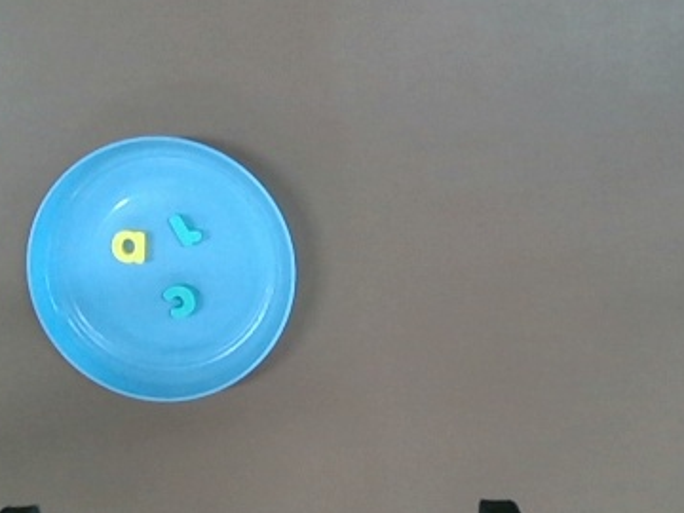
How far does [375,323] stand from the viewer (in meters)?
0.57

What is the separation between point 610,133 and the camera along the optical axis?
0.55 metres

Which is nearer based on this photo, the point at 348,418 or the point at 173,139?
the point at 173,139

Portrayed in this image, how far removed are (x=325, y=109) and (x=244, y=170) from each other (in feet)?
0.25

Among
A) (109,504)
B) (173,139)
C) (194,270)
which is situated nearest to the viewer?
(173,139)

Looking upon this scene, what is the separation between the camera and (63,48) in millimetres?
527

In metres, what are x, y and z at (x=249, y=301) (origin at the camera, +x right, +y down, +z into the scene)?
(-0.071, 0.034, 0.559)

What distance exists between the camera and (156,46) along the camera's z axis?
0.53 metres

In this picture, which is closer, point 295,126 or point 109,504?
point 295,126

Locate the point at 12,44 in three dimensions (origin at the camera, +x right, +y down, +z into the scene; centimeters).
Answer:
(-24.2, -15.6, 52.5)

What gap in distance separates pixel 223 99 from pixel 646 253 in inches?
13.32

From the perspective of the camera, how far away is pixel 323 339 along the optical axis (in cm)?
57.3

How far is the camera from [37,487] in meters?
0.59

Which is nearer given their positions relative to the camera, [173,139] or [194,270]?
[173,139]

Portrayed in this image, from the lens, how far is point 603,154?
0.55 m

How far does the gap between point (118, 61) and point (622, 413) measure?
0.47m

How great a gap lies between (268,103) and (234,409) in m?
0.24

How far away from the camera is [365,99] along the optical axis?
538 mm

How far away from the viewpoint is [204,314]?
1.843ft

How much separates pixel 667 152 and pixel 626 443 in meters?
0.23

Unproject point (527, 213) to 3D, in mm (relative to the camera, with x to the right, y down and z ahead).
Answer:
(138, -32, 557)

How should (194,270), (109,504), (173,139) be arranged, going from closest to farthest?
(173,139) → (194,270) → (109,504)

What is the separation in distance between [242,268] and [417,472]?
0.710ft
